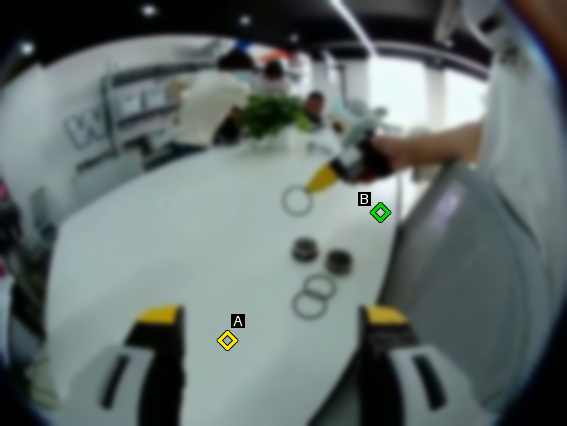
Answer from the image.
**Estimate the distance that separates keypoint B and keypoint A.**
distance from keypoint B to keypoint A is roughly 0.40 metres

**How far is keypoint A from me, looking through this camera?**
Measured from the camera, keypoint A is 0.19 metres away.

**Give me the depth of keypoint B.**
The distance between the lens and keypoint B is 0.42 metres.

